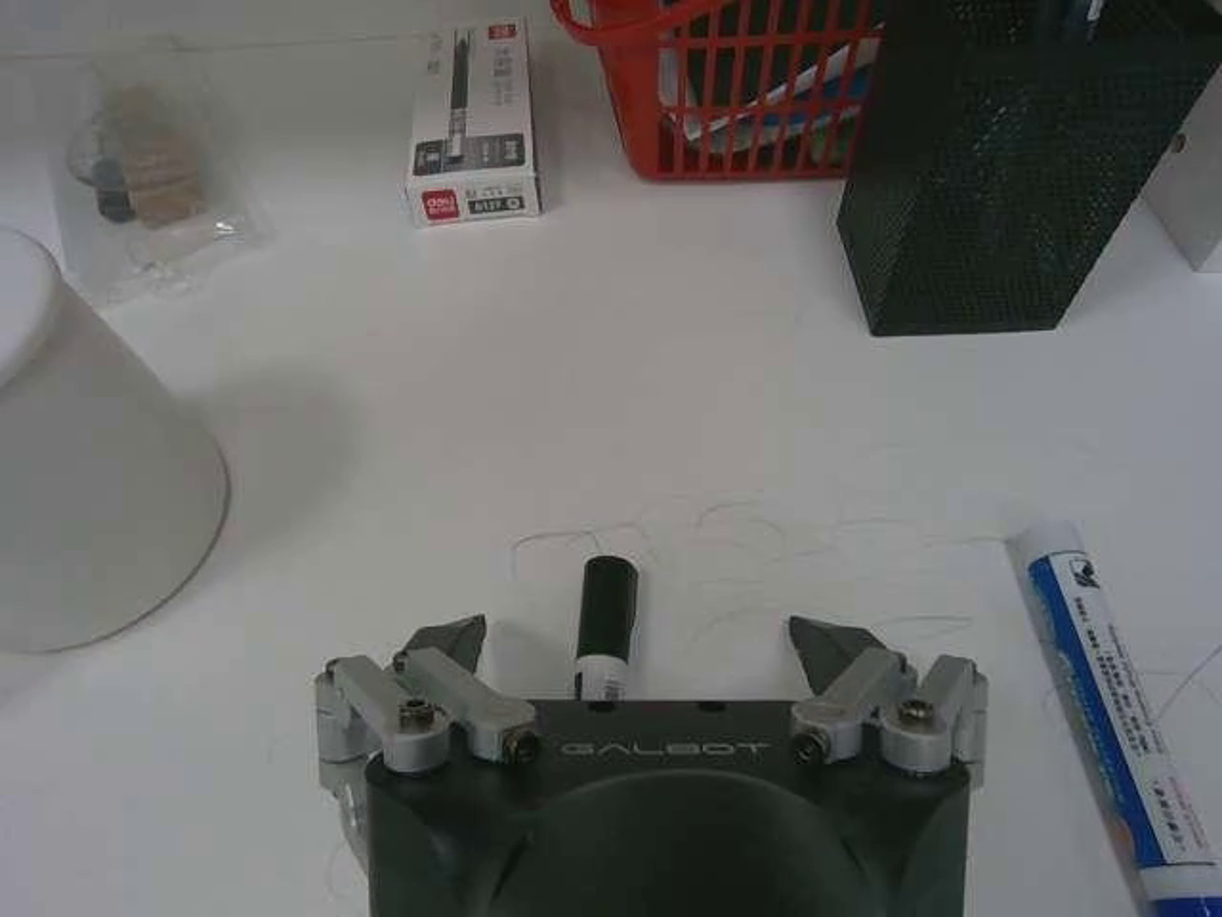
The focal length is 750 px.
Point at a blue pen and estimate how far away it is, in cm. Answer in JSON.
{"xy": [1117, 677], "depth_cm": 19.5}
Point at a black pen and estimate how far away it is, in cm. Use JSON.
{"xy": [606, 621], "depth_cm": 21.2}
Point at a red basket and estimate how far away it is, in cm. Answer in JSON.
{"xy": [737, 104], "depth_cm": 30.6}
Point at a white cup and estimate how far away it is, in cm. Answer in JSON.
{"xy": [84, 480], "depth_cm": 19.7}
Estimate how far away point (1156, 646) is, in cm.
21.5
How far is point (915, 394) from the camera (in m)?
0.272
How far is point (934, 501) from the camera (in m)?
0.246
